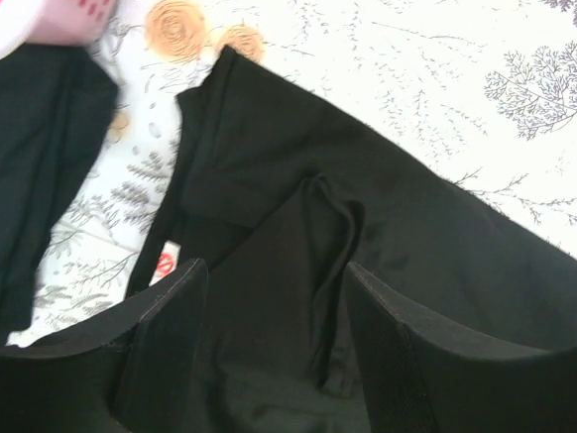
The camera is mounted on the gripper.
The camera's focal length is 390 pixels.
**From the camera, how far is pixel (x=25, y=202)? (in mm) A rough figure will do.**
roughly 220 millimeters

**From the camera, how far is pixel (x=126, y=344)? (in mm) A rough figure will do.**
roughly 74 millimeters

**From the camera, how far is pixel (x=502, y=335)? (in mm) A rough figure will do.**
roughly 233 millimeters

